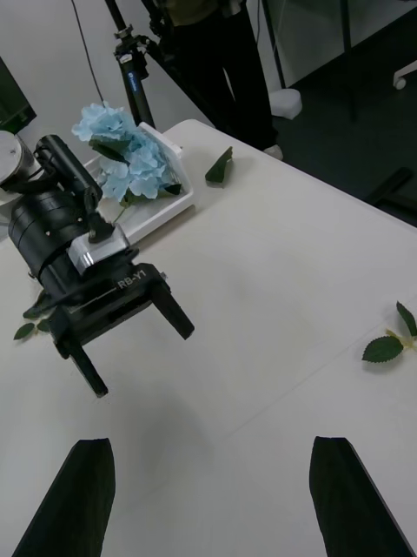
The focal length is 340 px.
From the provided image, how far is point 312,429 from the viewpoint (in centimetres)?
36.8

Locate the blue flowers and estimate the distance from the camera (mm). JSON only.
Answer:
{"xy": [130, 157], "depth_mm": 687}

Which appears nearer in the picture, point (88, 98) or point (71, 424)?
point (71, 424)

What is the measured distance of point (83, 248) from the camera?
29.1cm

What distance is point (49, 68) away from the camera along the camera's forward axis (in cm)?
190.2

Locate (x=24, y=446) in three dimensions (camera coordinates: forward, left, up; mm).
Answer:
(503, 267, -248)

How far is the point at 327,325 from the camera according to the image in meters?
0.438

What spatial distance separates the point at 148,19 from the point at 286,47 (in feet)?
3.256

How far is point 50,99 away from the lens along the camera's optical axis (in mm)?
1992

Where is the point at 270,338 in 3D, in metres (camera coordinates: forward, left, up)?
(0.458, -0.089, -0.079)

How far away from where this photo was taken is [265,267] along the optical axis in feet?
1.777

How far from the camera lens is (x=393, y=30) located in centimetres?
248.7

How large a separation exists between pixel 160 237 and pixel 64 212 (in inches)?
14.95

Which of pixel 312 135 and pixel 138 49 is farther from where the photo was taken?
pixel 312 135

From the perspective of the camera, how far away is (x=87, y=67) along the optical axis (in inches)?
77.57

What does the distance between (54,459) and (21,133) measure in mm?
2134

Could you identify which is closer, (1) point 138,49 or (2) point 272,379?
(2) point 272,379

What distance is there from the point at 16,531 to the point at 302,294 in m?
0.481
